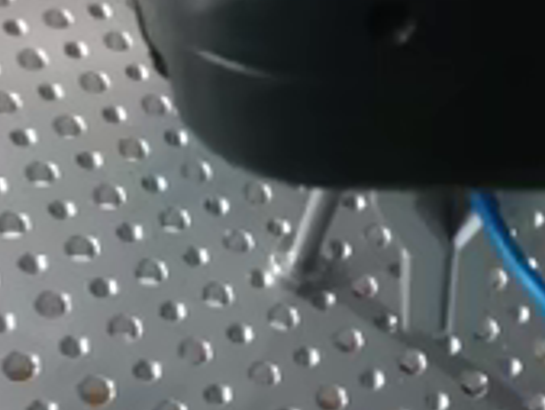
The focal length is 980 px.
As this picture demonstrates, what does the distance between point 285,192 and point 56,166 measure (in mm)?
69

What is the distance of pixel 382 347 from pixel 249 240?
2.04 inches

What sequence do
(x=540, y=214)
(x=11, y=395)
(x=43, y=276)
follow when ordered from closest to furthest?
(x=11, y=395) → (x=43, y=276) → (x=540, y=214)

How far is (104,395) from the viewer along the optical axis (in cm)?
26.3

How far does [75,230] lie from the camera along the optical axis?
28.9 centimetres

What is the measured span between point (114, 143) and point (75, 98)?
2.1 centimetres

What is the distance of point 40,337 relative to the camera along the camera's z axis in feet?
0.879

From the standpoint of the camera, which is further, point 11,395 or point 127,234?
point 127,234

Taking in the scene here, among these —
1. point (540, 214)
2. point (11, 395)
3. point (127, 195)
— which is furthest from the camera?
point (540, 214)

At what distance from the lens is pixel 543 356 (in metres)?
0.298

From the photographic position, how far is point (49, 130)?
0.308 metres

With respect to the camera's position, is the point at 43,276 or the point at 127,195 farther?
the point at 127,195

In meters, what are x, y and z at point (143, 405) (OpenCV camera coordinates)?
(-0.034, 0.053, 0.262)

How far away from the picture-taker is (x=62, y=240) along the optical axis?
0.287m

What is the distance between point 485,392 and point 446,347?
0.058 ft

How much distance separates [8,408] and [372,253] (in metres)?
0.115

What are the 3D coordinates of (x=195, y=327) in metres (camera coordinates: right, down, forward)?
(-0.022, 0.035, 0.278)

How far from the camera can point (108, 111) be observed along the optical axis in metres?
0.318

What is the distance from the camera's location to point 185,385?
0.876 feet

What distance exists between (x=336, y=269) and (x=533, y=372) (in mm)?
68

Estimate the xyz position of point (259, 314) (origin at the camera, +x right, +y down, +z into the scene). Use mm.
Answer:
(-4, 32, 284)

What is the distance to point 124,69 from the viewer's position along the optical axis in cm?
32.8

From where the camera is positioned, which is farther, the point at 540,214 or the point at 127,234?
the point at 540,214
